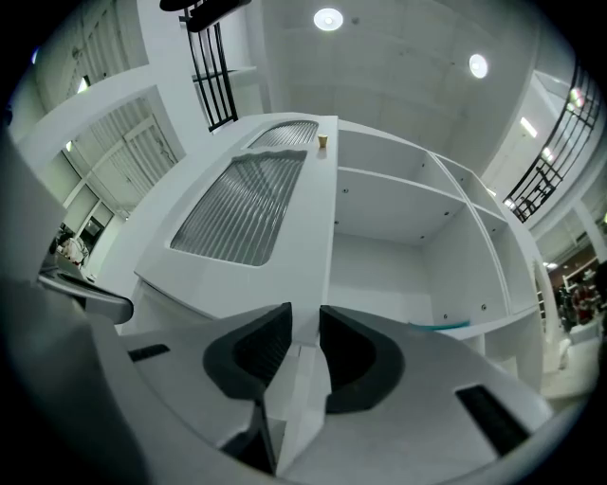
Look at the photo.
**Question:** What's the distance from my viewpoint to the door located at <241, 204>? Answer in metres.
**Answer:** 0.20 m

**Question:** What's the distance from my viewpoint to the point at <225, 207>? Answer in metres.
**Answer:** 0.20 m

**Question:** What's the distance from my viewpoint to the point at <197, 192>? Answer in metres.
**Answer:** 0.22 m

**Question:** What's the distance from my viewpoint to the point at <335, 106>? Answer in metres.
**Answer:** 3.14 m

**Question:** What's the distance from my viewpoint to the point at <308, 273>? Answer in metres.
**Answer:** 0.13 m

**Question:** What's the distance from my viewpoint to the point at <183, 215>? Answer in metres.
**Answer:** 0.19 m

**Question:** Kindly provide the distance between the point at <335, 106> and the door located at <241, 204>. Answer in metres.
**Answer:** 4.77 m

